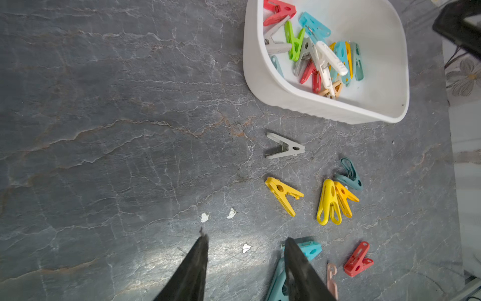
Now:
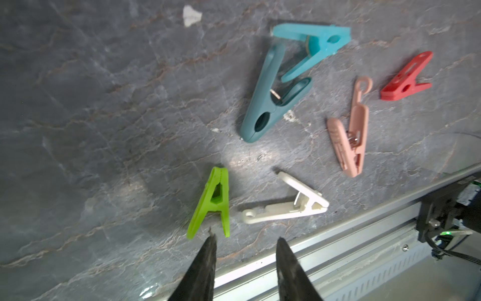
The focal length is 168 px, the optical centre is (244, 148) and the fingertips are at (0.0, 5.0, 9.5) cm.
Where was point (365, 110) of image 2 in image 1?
[334, 285]
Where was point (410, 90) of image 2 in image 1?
[360, 268]
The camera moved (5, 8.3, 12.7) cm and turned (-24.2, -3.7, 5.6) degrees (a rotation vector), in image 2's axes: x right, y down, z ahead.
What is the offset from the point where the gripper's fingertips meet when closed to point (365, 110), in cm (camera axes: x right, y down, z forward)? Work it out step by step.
In image 1: (334, 285)
Lens distortion: small, but non-square pixels can throw off triangulation
Depth by eye ~ 13.6 cm
Right of the camera ~ 9.8 cm
Down from the camera ~ -2.9 cm
Offset = (right, down, depth) - fingertips = (9.8, -2.9, 13.6) - (0.0, 5.0, 9.5) = (9.8, -7.9, 4.1) cm
Would the fingertips close on that exact spot? no
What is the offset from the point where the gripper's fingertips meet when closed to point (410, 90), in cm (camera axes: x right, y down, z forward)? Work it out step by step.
In image 1: (360, 268)
Lens distortion: small, but non-square pixels can throw off triangulation
Depth by eye ~ 14.9 cm
Right of the camera ~ 14.8 cm
Down from the camera ~ -4.9 cm
Offset = (right, down, depth) - fingertips = (14.8, -4.9, 14.9) - (0.0, 5.0, 9.5) = (14.8, -9.9, 5.4) cm
Would the fingertips close on that exact spot? no
